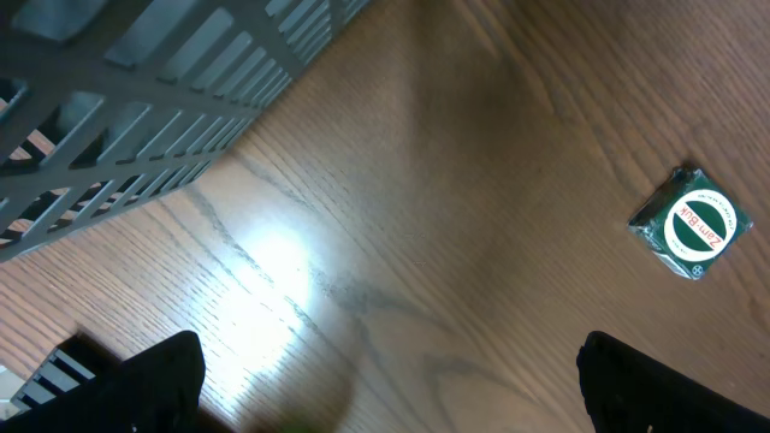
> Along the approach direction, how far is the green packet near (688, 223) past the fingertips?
Around 19.9 cm.
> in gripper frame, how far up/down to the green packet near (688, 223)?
Down: 6.4 cm.
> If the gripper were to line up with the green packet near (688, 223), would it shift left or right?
Right.
